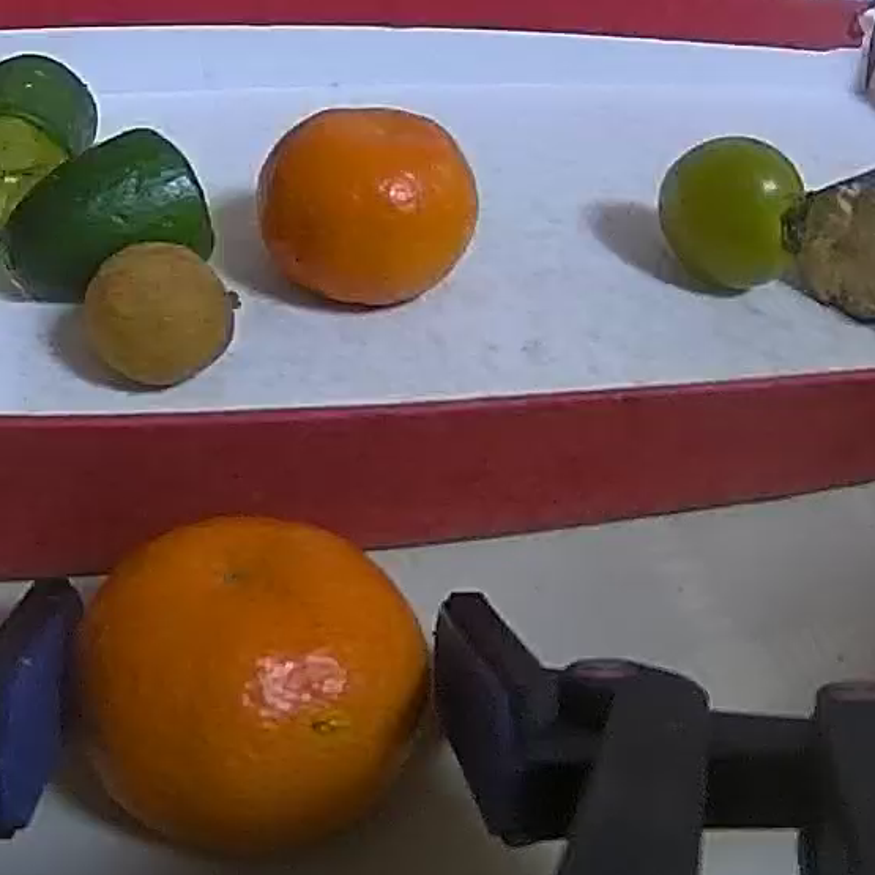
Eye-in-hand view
Prompt: Which way, leftward or rightward in the camera's view, must the orange at (x=251, y=666) be slid to knock into the green fruit at (x=724, y=196)?
Response: rightward

Prompt: Which appears later when sweeping across the photo from left to right, the orange at (x=251, y=666) or the green fruit at (x=724, y=196)?
Response: the green fruit

Prompt: Would the orange at (x=251, y=666) need a longer hook than the green fruit at (x=724, y=196) to pull it in to the camera?
Response: no

Prompt: In standard image coordinates, is the x value of the red tray at (x=5, y=495) greater than half the image width?
Response: no

Prompt: In a nearest-first ordering of the green fruit at (x=724, y=196) and the orange at (x=251, y=666) by distance from the camera, would placing the orange at (x=251, y=666) first be correct or wrong?
Response: correct

Prompt: Going by the picture, should the red tray at (x=5, y=495) be shifted right or left to make it less off-centre?
Response: right

